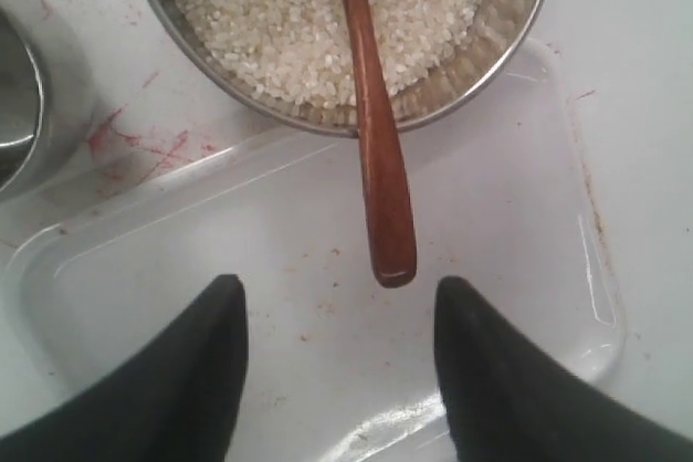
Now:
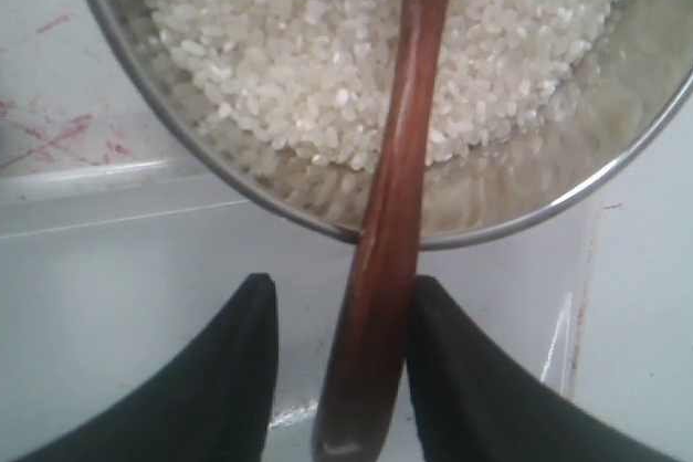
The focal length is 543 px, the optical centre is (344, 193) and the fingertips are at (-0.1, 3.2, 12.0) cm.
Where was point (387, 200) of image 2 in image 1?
[364, 102]
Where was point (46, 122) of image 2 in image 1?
[162, 142]
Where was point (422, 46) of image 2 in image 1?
[357, 8]
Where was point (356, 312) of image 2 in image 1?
[369, 173]
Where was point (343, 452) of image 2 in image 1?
[394, 275]
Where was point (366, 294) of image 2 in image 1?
[371, 160]
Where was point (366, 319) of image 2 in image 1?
[375, 174]
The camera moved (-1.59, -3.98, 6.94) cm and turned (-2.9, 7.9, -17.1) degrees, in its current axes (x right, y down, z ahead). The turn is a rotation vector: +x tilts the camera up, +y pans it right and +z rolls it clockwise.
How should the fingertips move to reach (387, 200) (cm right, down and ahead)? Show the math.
Match in image 1: (364, 102)
Lens distortion: small
Without the rotation = (364, 102) rotated by (2.9, -7.9, 17.1) degrees = (320, 73)
Shift in y = 73 - 200 = -127 px
Pixels from centre = 73 - 193 = -120 px
Depth = (focal length * move down - pixels from centre * move ahead) / shift = (543 * (-3.98) - (-120) * 6.94) / (-127) = (-2161.14 - (-832.8)) / (-127) = -1328.34 / (-127) = 10.5 cm
Right of the camera = (x - centre x) * depth / focal length = (387 - 344) * 10.5 / 543 = 0.8 cm
Down from the camera = (y - centre y) * depth / focal length = (200 - 193) * 10.5 / 543 = 0.1 cm
From the fingertips = (right, down, depth) - fingertips = (0.8, 0.1, 10.5) - (-0.1, 3.2, 12.0) = (0.9, -3.1, -1.5) cm
Would closing now pinch that exact spot? no
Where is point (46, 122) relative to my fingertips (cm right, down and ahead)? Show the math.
Match in image 1: (162, 142)
Lens distortion: small
Without the rotation = (162, 142) rotated by (2.9, -7.9, 17.1) degrees = (103, 44)
Shift in y = 44 - 122 = -78 px
Pixels from centre = 44 - 193 = -149 px
Depth = (focal length * move down - pixels from centre * move ahead) / shift = (543 * (-3.98) - (-149) * 6.94) / (-78) = (-2161.14 - (-1034.06)) / (-78) = -1127.08 / (-78) = 14.4 cm
Right of the camera: about -7.7 cm
Down from the camera: about -1.9 cm
From the fingertips = (right, down, depth) - fingertips = (-7.7, -1.9, 14.4) - (-0.1, 3.2, 12.0) = (-7.6, -5.1, 2.4) cm
Would closing now pinch that exact spot? no
